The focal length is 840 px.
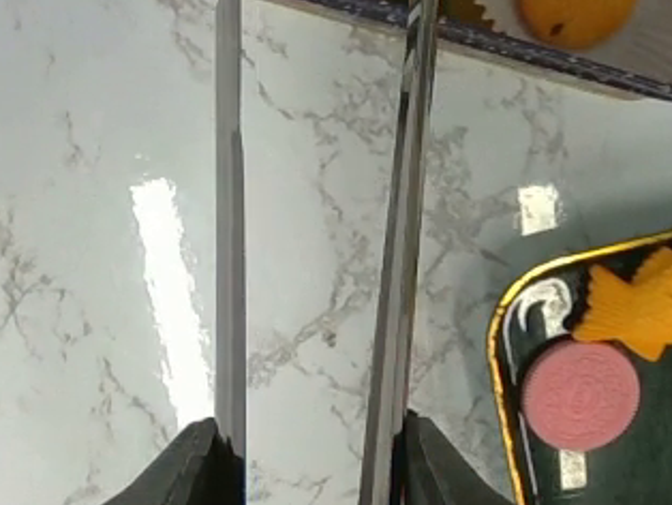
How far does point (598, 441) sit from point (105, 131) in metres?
0.22

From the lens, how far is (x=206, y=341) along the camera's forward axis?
31.7cm

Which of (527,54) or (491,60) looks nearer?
(527,54)

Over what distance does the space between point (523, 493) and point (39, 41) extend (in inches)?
9.53

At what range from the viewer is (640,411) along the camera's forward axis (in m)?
0.33

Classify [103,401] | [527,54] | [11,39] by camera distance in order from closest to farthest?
[527,54] < [11,39] < [103,401]

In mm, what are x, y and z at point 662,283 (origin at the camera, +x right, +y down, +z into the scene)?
(116, 11, 301)

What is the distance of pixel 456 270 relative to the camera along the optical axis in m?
0.32

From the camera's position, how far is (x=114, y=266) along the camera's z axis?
12.23 inches

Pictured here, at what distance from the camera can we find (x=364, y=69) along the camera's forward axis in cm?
30.2

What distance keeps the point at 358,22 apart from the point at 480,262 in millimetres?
96

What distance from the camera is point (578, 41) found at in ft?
0.96

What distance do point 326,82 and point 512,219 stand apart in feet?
0.28

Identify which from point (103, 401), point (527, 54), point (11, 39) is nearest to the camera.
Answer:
point (527, 54)

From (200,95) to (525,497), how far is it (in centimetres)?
19.5

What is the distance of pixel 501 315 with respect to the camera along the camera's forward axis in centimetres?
29.8

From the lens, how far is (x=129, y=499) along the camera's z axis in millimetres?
102

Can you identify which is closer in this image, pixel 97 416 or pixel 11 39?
pixel 11 39

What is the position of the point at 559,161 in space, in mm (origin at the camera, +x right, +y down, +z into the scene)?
(81, -32, 311)

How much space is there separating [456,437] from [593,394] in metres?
0.06

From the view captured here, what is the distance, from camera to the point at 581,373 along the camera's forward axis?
1.026 ft

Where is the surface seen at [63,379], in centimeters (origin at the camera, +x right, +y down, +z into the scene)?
(-10.5, 4.9, 31.8)
